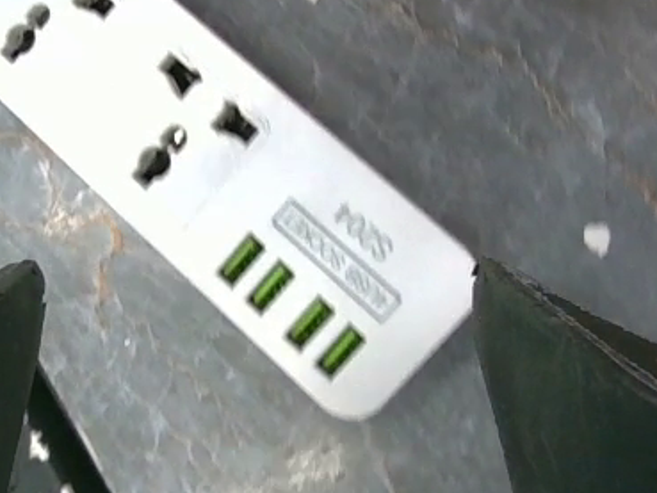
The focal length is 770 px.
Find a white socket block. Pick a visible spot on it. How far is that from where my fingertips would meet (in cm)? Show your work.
Where the fingertips would meet: pixel (257, 278), depth ≈ 14.9 cm
White socket block: pixel (285, 230), depth ≈ 17.9 cm
Forward = object depth − fingertip depth = 17.9 − 14.9 = 3.0 cm
Right of the fingertips ≈ 0.6 cm
Down from the fingertips ≈ -0.8 cm
Straight-line distance = √(forward² + right² + down²) = √(3.0² + 0.6² + (-0.8)²) = 3.2 cm
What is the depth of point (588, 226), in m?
0.193
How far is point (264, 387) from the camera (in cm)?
21.0
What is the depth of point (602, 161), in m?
0.193
